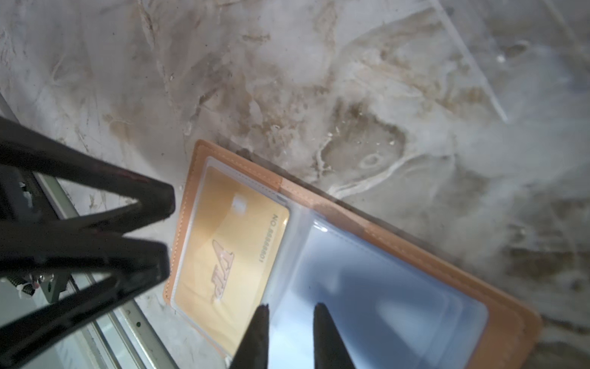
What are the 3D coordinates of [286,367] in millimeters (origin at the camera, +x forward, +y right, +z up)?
(128, -4, -83)

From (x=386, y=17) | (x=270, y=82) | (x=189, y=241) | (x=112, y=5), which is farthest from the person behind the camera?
(x=112, y=5)

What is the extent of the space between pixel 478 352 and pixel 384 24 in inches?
4.65

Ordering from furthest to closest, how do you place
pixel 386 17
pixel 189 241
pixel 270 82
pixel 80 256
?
pixel 189 241, pixel 270 82, pixel 386 17, pixel 80 256

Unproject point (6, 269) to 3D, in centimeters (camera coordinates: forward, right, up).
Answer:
(6.5, -7.4, -2.0)

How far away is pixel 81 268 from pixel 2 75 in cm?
45.0

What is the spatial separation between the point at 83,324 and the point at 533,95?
6.31 inches

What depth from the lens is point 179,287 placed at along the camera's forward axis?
16.0 centimetres

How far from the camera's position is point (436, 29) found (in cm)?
9.2

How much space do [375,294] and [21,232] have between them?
115mm

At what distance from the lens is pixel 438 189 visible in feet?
0.31

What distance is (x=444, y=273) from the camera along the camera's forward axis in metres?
0.10

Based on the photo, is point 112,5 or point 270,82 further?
point 112,5

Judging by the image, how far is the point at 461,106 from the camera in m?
0.09

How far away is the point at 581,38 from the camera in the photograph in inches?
2.92

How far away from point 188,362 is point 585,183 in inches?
8.44

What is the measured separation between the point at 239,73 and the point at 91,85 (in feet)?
0.55

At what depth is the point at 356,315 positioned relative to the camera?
4.27 inches

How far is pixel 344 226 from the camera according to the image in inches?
4.38

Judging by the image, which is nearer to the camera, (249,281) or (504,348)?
(504,348)

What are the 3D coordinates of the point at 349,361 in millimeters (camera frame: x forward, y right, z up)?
(70, 15, -44)

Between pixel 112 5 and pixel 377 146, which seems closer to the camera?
pixel 377 146

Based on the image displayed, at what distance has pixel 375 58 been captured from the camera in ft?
0.34
